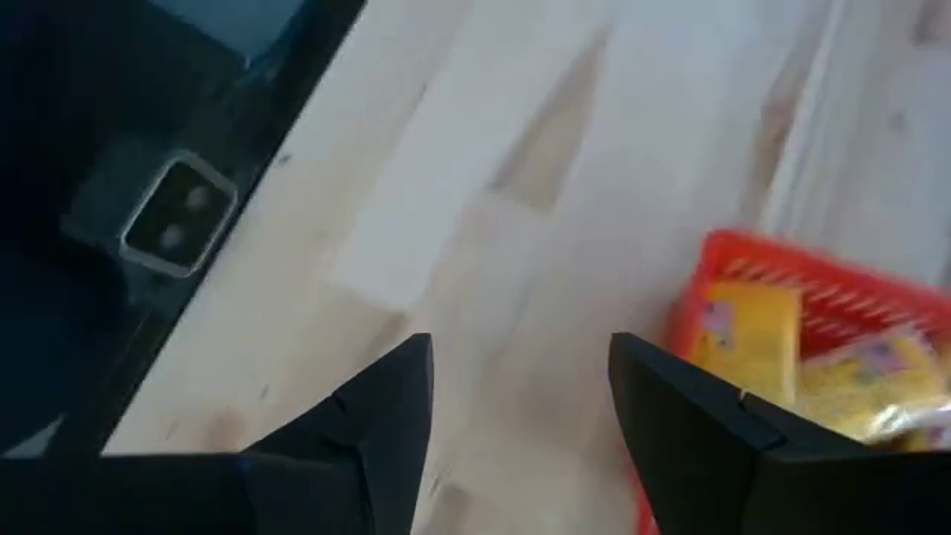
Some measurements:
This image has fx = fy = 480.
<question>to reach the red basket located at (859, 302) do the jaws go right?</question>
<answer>yes</answer>
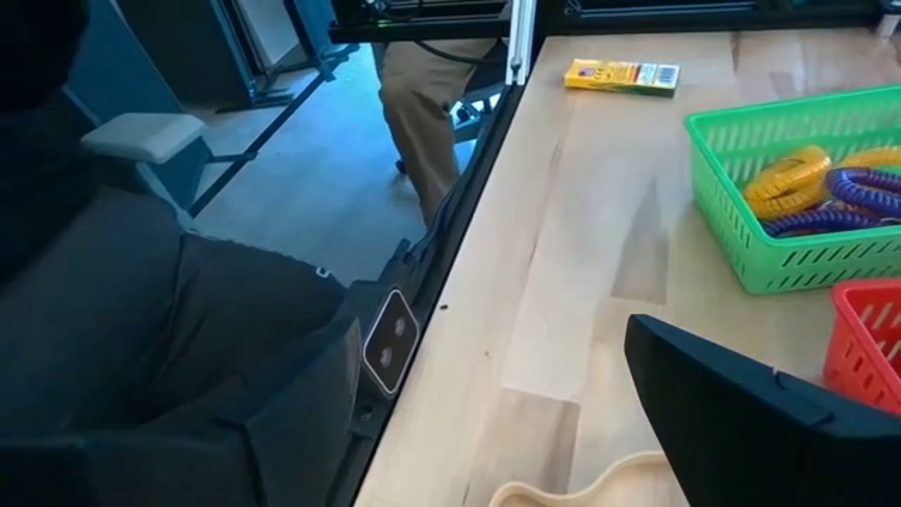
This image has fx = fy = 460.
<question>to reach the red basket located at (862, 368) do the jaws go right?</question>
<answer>yes</answer>
